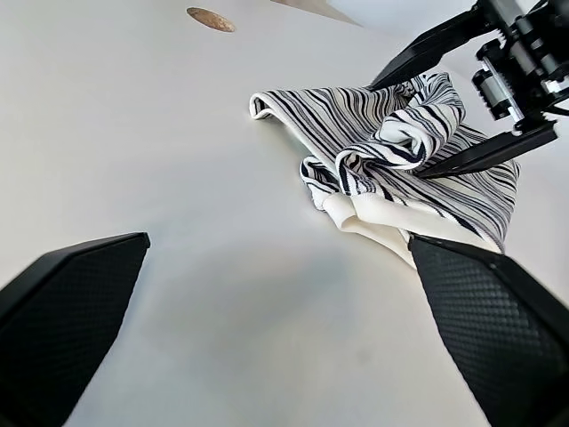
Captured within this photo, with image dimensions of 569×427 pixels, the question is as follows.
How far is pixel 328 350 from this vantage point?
12.4 centimetres

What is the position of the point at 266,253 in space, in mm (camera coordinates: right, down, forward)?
(-10, 13, 141)

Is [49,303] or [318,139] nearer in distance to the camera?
[49,303]

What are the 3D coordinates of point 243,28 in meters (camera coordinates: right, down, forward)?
(-0.048, -0.224, 0.302)

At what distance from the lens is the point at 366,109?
0.226 m

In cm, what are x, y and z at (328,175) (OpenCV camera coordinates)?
(2.8, -3.5, 17.8)

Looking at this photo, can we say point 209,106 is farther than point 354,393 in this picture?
Yes

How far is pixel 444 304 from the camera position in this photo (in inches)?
3.09

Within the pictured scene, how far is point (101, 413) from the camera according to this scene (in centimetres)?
8.3

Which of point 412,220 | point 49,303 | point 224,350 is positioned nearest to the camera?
point 49,303

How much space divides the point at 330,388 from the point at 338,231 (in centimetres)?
8.8

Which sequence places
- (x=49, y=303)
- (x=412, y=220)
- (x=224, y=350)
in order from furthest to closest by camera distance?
(x=412, y=220) → (x=224, y=350) → (x=49, y=303)

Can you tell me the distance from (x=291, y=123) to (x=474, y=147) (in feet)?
0.404

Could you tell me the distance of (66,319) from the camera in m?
0.062

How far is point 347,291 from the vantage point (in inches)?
5.78

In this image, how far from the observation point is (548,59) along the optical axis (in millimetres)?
151

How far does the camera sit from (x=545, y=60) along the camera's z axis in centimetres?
15.1

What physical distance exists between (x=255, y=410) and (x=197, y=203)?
0.098 meters

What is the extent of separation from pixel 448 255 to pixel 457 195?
14.1 cm

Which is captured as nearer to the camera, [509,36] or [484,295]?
[484,295]

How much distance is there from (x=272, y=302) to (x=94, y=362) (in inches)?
2.78

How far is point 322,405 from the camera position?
4.33 inches

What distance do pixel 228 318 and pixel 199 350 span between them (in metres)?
0.016
